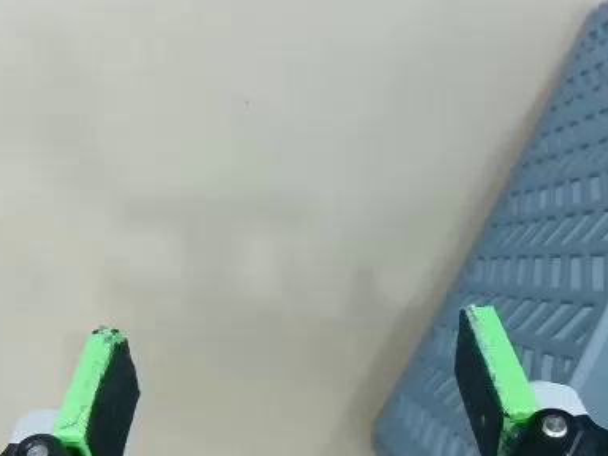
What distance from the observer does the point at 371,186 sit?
25.5 cm

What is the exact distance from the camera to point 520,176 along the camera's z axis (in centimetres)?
25.5

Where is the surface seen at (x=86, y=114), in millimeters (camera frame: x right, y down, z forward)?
(-95, -49, 234)

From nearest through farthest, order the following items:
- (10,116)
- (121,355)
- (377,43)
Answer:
(121,355)
(10,116)
(377,43)

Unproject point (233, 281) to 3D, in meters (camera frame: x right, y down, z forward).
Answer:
(-0.030, 0.023, 0.243)

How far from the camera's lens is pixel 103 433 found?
4.26 inches

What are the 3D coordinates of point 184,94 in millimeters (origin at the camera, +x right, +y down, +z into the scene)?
(-52, -58, 242)

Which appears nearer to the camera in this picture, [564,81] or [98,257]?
[98,257]

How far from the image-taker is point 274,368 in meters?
0.245

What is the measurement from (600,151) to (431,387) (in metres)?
0.113

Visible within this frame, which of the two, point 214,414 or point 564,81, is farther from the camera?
point 564,81

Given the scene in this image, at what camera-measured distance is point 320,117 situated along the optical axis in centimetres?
25.2

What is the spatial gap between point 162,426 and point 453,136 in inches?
7.38

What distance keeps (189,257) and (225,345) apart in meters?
0.041

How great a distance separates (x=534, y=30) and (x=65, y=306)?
0.873 feet

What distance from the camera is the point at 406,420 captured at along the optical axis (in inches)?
8.87

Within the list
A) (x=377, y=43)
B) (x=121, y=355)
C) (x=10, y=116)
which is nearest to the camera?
(x=121, y=355)

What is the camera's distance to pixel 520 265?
209 millimetres

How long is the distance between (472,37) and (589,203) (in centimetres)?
12.2

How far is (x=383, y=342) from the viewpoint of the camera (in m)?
0.254

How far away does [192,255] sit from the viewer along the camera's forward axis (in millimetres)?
240

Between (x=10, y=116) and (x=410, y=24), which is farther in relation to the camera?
(x=410, y=24)

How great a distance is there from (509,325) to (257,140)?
130mm
